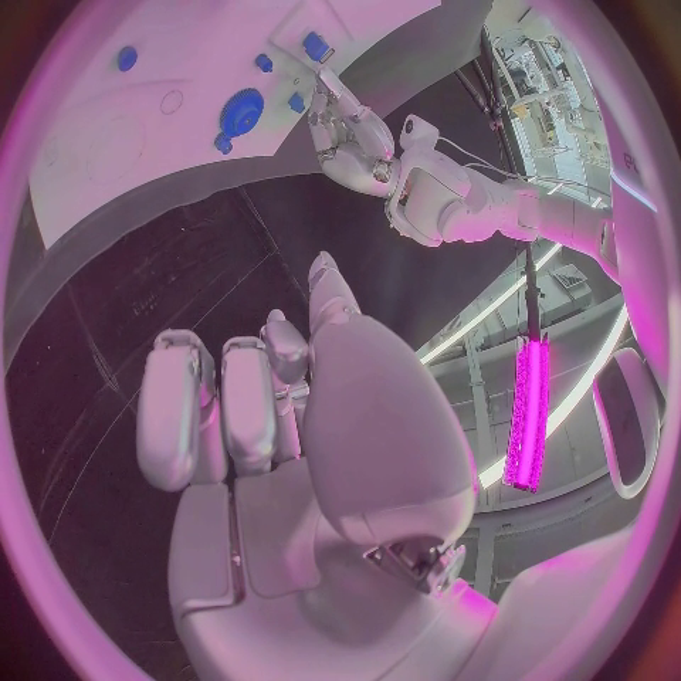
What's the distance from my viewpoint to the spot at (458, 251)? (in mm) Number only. 1040
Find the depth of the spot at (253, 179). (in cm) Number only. 35.5
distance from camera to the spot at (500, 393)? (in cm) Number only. 216.2
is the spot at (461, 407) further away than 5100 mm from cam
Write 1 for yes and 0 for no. 0
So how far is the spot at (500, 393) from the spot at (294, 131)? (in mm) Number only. 3283
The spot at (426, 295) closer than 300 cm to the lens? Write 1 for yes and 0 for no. 1
